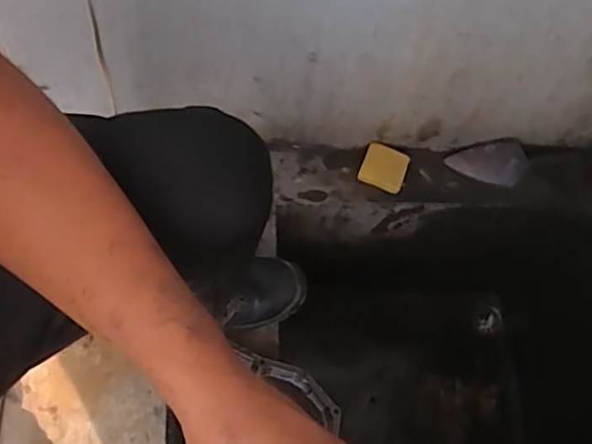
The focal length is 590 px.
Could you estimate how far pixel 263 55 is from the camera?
2.740 ft

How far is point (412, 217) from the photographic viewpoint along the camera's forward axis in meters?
1.08

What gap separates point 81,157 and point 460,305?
126.9 centimetres

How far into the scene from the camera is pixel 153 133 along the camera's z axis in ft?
1.42

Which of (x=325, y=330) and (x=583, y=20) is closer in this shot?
(x=583, y=20)

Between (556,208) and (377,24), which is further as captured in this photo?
(556,208)

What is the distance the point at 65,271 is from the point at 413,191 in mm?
806

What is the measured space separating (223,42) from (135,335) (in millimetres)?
577

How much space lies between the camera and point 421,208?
41.56 inches

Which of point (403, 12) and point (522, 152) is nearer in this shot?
point (403, 12)

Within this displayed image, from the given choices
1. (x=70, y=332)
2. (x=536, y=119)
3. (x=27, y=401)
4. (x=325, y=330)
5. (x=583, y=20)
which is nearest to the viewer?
(x=70, y=332)

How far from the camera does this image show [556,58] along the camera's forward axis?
2.722 ft

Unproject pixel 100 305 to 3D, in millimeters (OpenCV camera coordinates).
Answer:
(-107, 46, 324)

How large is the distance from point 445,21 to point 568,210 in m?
0.46

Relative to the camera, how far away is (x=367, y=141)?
41.03 inches

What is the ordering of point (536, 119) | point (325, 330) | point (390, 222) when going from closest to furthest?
1. point (536, 119)
2. point (390, 222)
3. point (325, 330)

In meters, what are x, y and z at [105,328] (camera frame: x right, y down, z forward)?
(-0.105, 0.059, 0.328)

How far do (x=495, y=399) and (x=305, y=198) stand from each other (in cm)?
71.3

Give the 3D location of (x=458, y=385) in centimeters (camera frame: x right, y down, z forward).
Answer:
(38.2, 38.3, 139.1)

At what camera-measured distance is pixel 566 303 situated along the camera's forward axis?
136.8 cm

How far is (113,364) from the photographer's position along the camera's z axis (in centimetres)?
134.1

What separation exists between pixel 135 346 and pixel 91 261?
0.171ft

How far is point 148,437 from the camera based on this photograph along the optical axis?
51.15 inches
